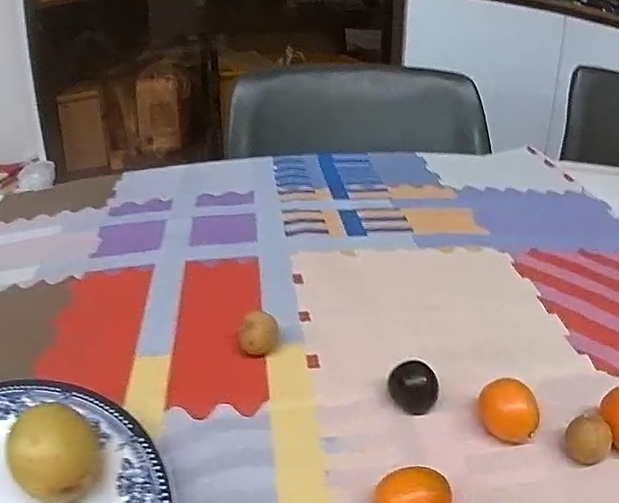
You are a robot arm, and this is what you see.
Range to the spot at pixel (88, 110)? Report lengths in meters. It's 1.254 m away.
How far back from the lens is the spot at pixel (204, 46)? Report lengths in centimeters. Somewhere near 118.5 cm.
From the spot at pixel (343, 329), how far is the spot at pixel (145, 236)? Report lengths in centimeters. ~22.9 cm
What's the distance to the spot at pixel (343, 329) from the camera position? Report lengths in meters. 0.361 m.
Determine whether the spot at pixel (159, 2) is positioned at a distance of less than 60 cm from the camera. no
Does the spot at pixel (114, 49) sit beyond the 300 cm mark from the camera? no
